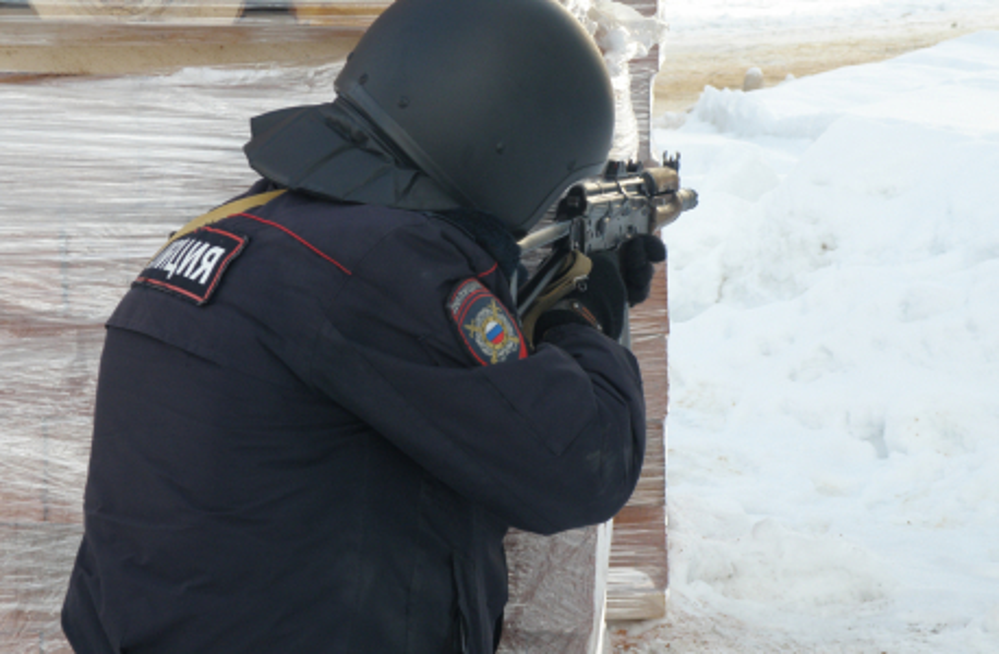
How long would the round embroidered patch seen at (485, 323) be if I held it up to a ruler?
A) 9 cm
B) 45 cm
C) 26 cm
D) 15 cm
A
i need the depth for the assault rifle
A) 161 cm
B) 229 cm
C) 113 cm
A
Could you tell me the width of the jacket sleeve seen at (504, 421)?
A) 18 cm
B) 31 cm
C) 55 cm
D) 97 cm
A
What's the spatial distance between the assault rifle seen at (607, 216) and the jacket sleeve seen at (504, 421)?
A) 51 cm
B) 106 cm
A
How far from the camera would you say the round embroidered patch seen at (485, 323) is?
A) 120 cm
B) 75 cm
A
please estimate depth for the jacket sleeve seen at (504, 421)
A) 118 cm
B) 68 cm
C) 205 cm
A
